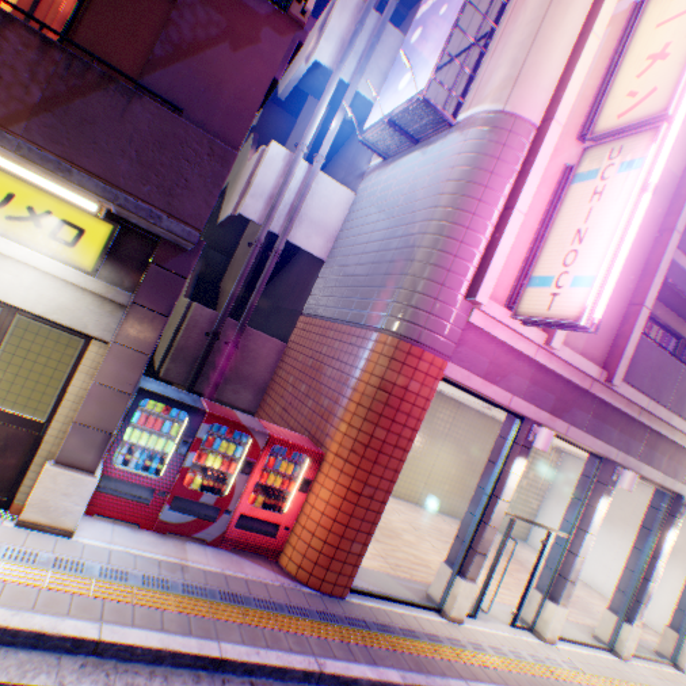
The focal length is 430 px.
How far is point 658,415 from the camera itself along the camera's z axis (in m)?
10.3

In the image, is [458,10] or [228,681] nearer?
[228,681]

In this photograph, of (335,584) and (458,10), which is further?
(458,10)

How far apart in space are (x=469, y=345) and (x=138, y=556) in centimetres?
632

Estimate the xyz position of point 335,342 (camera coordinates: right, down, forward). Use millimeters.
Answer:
(-185, -28, 9334)

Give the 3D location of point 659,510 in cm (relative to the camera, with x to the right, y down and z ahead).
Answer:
(797, 422, 1173)

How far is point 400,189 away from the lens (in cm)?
974

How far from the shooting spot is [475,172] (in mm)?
7929

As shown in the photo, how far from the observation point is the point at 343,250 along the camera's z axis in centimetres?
1116

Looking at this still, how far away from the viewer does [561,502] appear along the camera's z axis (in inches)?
781

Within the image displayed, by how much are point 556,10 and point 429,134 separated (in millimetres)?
2943

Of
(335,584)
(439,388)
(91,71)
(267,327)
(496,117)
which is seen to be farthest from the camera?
(439,388)

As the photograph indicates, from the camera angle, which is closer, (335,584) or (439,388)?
(335,584)

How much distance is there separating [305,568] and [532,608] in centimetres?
619

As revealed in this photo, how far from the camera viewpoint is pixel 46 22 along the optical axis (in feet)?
17.8

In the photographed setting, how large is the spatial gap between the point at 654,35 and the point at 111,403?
10.7m

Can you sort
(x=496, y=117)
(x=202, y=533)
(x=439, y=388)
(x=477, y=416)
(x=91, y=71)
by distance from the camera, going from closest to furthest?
(x=91, y=71) < (x=202, y=533) < (x=496, y=117) < (x=439, y=388) < (x=477, y=416)

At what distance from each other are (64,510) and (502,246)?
25.7 ft

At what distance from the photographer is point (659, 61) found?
745 centimetres

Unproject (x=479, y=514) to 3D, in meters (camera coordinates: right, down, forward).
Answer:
(2.71, 3.44, 9.07)

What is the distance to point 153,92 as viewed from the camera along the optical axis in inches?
184

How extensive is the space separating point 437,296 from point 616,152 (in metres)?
3.71

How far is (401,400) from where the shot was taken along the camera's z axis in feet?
25.0
